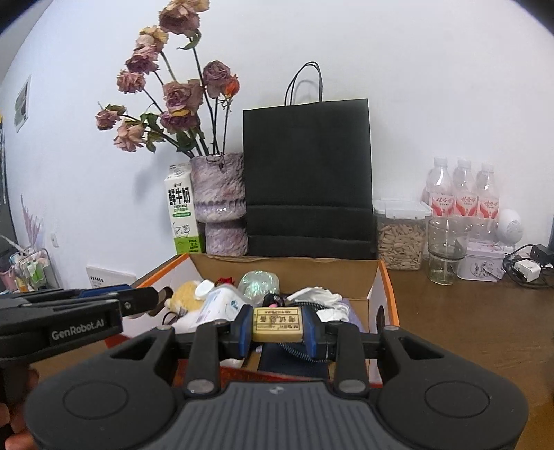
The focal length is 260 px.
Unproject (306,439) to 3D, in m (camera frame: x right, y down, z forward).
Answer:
(0.006, 0.037, 0.040)

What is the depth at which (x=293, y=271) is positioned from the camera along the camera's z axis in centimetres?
40.1

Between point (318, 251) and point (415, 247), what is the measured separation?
0.20m

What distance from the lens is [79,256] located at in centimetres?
104.3

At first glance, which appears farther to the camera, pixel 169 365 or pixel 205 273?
pixel 205 273

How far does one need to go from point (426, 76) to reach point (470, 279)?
1.459ft

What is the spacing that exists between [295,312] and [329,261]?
26.4 cm

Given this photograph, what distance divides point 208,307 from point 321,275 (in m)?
0.19

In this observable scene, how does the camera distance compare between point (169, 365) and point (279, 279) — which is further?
point (279, 279)

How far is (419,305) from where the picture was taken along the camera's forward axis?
361mm

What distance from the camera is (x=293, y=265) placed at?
39.7 centimetres

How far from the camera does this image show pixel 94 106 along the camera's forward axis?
703 mm

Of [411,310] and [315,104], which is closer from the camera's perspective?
[411,310]

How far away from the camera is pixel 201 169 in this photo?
0.52 m

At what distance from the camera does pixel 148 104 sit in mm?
633

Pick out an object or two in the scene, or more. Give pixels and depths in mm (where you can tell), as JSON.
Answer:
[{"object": "beige eraser", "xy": [277, 324], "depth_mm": 119}, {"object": "tin", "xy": [483, 265], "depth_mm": 386}, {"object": "glass jar", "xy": [445, 256]}, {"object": "snack container", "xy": [402, 235], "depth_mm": 452}, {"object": "white bottle", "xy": [222, 305], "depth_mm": 270}, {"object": "box", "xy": [287, 265], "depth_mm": 400}]

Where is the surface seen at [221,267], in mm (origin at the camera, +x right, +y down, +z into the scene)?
(-99, 31, 440)

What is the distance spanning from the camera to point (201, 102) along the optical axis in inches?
16.72
